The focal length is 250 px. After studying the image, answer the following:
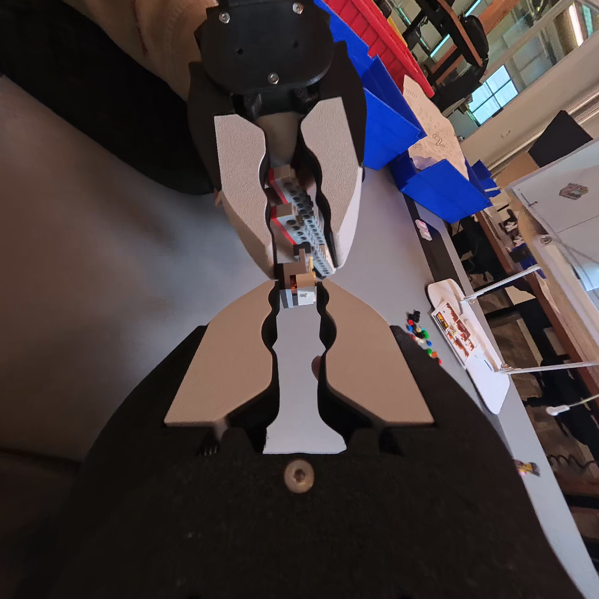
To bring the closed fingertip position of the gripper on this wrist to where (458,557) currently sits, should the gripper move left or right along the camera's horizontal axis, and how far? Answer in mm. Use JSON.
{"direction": "right", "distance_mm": 26}

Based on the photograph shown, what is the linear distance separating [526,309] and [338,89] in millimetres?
1853

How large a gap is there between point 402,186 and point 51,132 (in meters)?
0.569

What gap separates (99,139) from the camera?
0.603 feet

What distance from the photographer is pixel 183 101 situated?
0.234 metres

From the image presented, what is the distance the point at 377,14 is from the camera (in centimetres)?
69.7

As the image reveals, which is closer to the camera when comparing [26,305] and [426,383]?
[426,383]

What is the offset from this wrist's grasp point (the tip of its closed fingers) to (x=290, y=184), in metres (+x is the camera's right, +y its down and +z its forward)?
(-0.005, -0.059, 0.004)

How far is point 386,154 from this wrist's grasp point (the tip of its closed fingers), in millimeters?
464

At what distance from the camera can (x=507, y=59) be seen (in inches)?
157.99

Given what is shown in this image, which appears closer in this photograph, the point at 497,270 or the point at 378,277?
the point at 378,277

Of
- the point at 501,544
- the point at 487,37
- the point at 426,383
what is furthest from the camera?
the point at 487,37

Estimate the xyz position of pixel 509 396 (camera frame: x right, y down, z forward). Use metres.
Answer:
(0.386, 0.179, 0.463)

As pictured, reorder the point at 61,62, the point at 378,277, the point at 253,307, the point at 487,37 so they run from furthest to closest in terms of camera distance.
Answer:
the point at 487,37 → the point at 378,277 → the point at 61,62 → the point at 253,307

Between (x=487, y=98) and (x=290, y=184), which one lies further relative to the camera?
(x=487, y=98)

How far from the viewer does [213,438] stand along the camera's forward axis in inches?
2.46

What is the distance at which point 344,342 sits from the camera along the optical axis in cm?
8.7

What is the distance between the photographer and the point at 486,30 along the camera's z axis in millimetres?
3097

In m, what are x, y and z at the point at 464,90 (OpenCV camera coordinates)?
(1.764, -2.233, 2.683)

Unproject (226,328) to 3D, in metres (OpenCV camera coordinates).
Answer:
(-0.027, 0.011, 0.093)

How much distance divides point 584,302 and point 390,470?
424 mm

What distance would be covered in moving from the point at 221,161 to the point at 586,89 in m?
6.013

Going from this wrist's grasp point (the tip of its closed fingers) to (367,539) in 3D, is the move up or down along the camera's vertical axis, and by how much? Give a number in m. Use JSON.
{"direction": "down", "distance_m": 0.048}

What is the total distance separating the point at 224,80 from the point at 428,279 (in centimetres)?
43.6

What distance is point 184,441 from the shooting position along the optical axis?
5.9 cm

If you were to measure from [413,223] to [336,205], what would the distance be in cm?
47.2

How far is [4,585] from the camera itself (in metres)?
0.086
